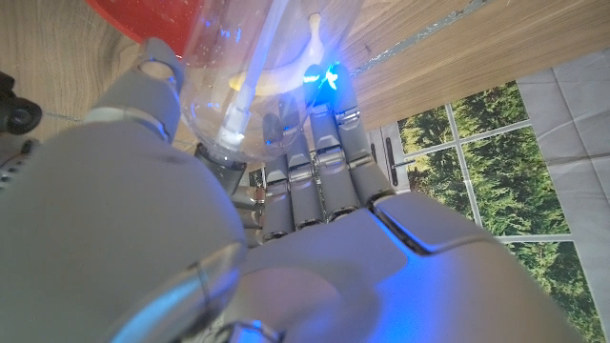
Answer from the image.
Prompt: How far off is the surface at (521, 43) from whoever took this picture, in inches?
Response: 13

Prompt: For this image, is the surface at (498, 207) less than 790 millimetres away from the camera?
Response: Yes.

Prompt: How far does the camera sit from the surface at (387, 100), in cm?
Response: 47

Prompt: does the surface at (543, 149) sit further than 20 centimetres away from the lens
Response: Yes.

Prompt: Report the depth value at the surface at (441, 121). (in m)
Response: 0.51

